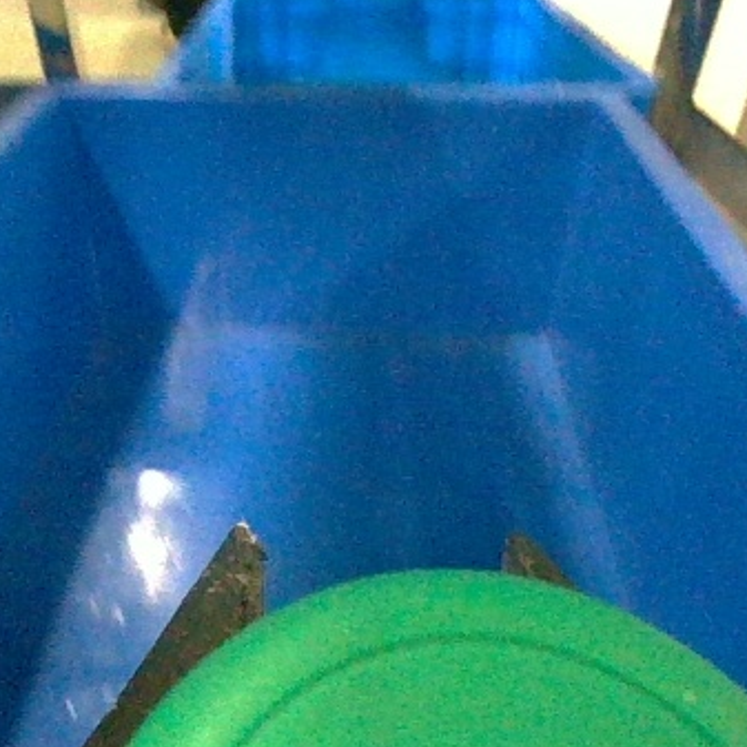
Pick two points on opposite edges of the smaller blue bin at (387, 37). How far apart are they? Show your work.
Actual size ≈ 35.2 cm
Edges: (192, 26), (610, 50)
Size in pixels = √((610 − 192)² + (50 − 26)²) = 419 px
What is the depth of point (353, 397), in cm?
56.7
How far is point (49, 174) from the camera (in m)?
0.526
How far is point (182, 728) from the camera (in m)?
0.069
